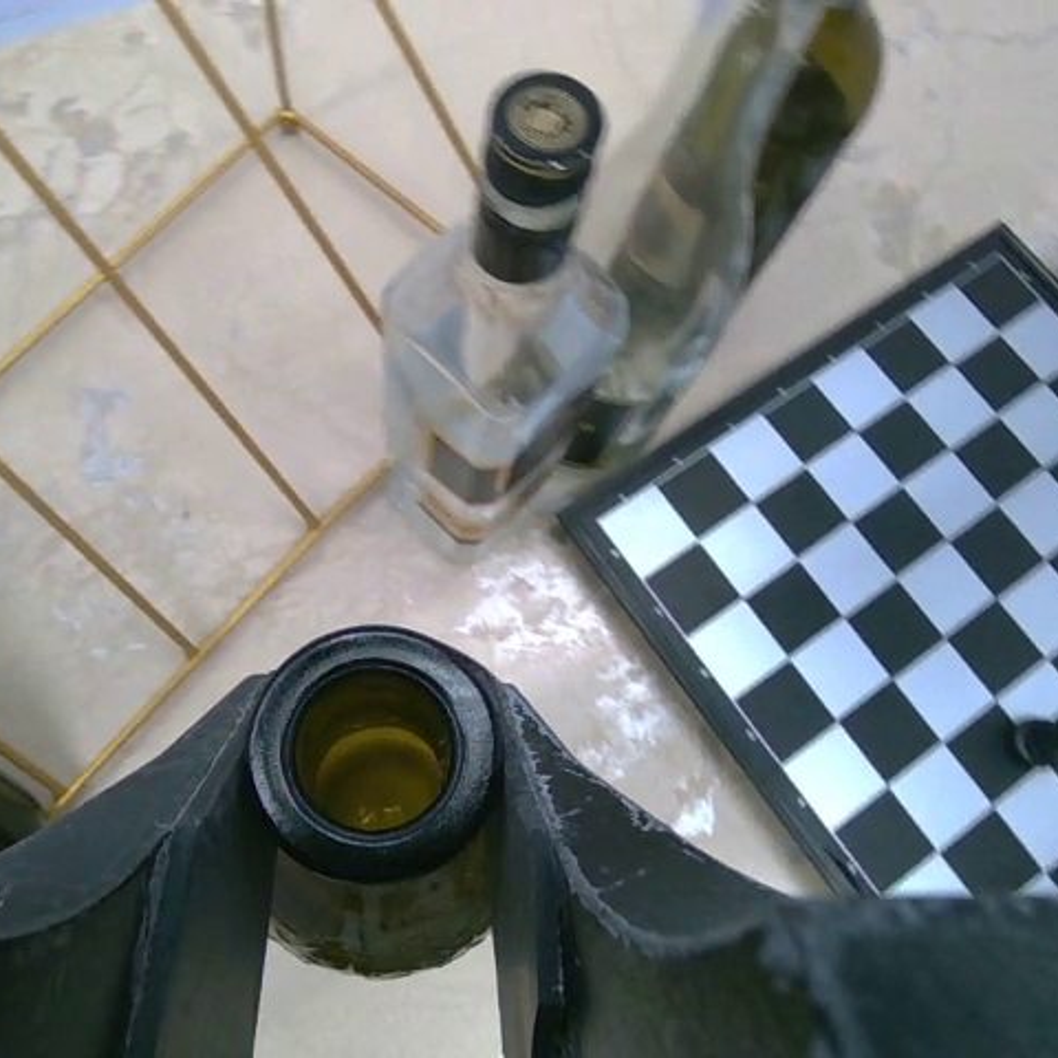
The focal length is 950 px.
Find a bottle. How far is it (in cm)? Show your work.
Location: (499, 307)
Edges: (408, 264), (602, 365)
Span in pixels = √((602 - 408)² + (365 - 264)²) = 219 px
Real span ≈ 7.1 cm
Depth = focal length · real span / span in pixels = 950 · 7.1 / 219 = 30.8 cm
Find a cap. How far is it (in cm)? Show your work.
Location: (545, 111)
Edges: (533, 205), (554, 74)
Span in pixels = √((554 - 533)² + (205 - 74)²) = 133 px
Real span ≈ 3.1 cm
Depth = focal length · real span / span in pixels = 950 · 3.1 / 133 = 22.1 cm
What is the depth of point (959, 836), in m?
0.433
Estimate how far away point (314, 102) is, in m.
0.560
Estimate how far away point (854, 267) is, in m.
0.543
